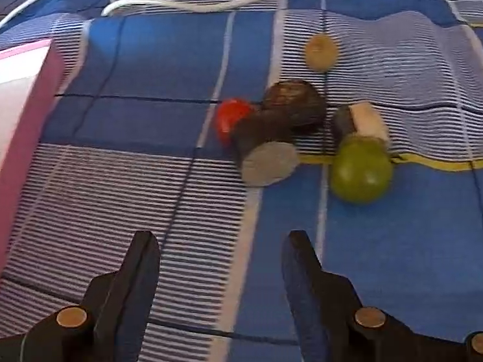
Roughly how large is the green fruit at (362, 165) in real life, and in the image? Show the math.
Physical size: about 3.4 cm
Opposite edges: (355, 202), (368, 136)
Size in pixels = sqrt((368 - 355)^2 + (202 - 136)^2) = 67 px
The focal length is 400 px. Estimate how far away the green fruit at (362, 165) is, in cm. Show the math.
Distance = focal length * physical size / size in pixels = 400 * 3.4 / 67 = 20.3 cm
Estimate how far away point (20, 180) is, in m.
0.237
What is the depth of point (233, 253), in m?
0.194
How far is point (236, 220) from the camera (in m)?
0.208
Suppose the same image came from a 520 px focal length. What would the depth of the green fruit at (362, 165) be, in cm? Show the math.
Distance = focal length * physical size / size in pixels = 520 * 3.4 / 67 = 26.4 cm
